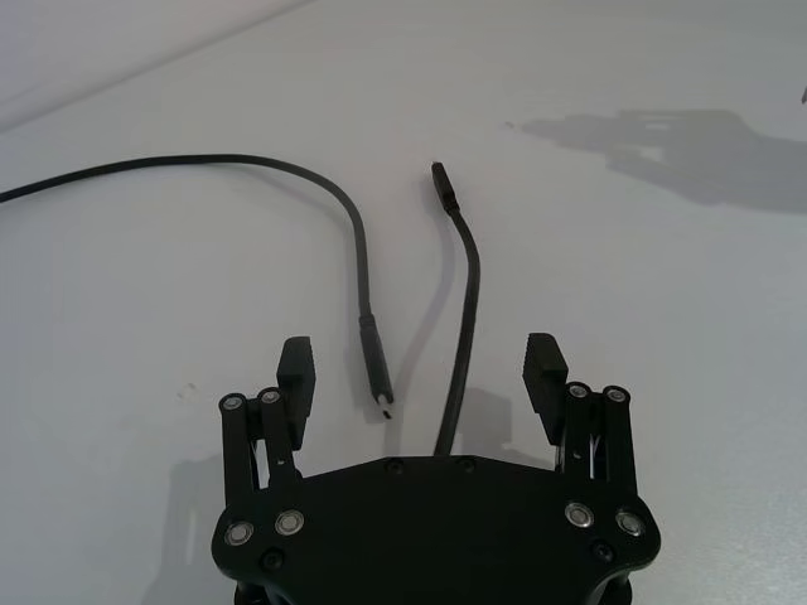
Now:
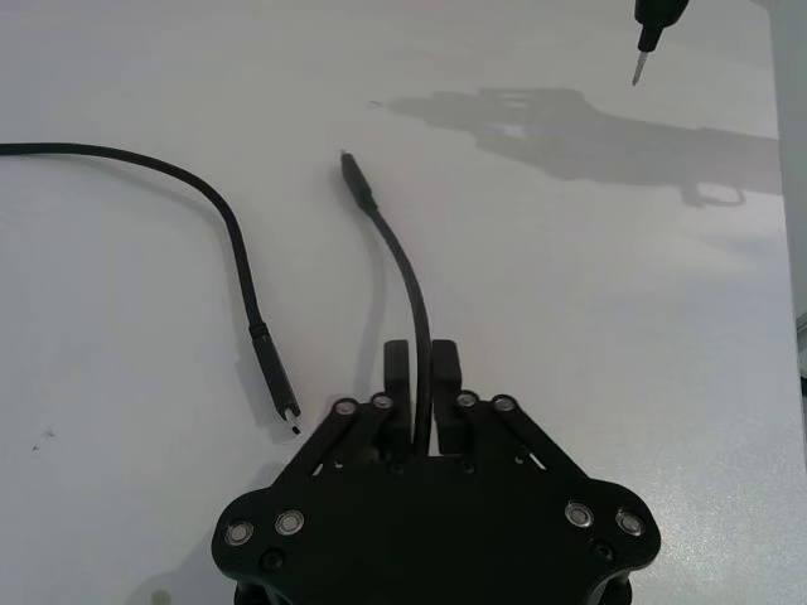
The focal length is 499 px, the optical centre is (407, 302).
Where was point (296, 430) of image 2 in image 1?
[387, 415]
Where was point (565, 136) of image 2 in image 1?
[710, 159]
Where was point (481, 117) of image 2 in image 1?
[615, 139]
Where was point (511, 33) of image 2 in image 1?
[661, 55]
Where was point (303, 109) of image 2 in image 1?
[438, 129]
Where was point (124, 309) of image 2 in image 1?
[262, 293]
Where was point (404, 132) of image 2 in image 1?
[532, 152]
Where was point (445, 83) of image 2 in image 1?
[582, 106]
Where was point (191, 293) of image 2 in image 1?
[317, 285]
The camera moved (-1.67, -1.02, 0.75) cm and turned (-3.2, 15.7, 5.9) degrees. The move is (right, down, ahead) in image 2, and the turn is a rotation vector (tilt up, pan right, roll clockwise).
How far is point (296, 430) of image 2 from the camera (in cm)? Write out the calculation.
In image 1: (387, 415)
Lens distortion: small
With the camera's turn undone = (387, 415) rotated by (3.2, -15.7, -5.9) degrees = (257, 399)
Shift in x = 257 − 296 = -39 px
Pixels from centre = 257 − 407 = -150 px
Depth = (focal length × move right − pixels from centre × move ahead) ÷ shift = (499 × (-1.67) − (-150) × 0.75) ÷ (-39) = (-833.33 − (-112.5)) ÷ (-39) = -720.83 ÷ (-39) = 18.5 cm
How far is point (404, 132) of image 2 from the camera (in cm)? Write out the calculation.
In image 1: (532, 152)
Lens distortion: small
With the camera's turn undone = (532, 152) rotated by (3.2, -15.7, -5.9) degrees = (377, 120)
Shift in x = 377 − 404 = -27 px
Pixels from centre = 377 − 407 = -30 px
Depth = (focal length × move right − pixels from centre × move ahead) ÷ shift = (499 × (-1.67) − (-30) × 0.75) ÷ (-27) = (-833.33 − (-22.5)) ÷ (-27) = -810.83 ÷ (-27) = 30.0 cm
